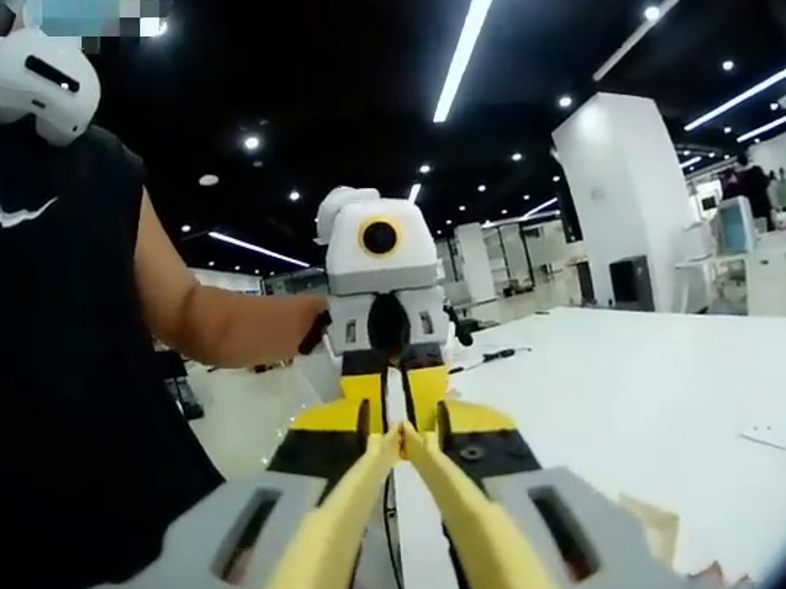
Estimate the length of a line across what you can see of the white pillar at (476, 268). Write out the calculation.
True span: about 145.9 cm
Edges: (468, 225), (483, 302)
Apparent span = sqrt((483 - 468)^2 + (302 - 225)^2) = 78 px
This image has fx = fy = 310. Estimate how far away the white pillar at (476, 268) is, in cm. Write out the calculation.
Depth = focal length * true span / apparent span = 310 * 145.9 / 78 = 579.9 cm
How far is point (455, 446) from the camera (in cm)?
7.4
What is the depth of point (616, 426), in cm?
45.6
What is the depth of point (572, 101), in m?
2.564
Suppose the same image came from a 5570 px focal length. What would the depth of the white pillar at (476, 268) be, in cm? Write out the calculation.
Depth = focal length * true span / apparent span = 5570 * 145.9 / 78 = 10418.8 cm
